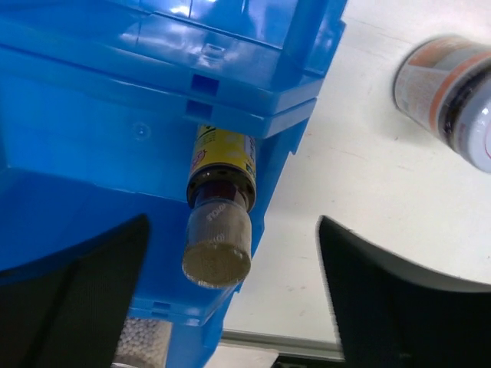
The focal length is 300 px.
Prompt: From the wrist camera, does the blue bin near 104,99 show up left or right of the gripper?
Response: left

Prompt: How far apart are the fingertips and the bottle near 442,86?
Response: about 0.149 m

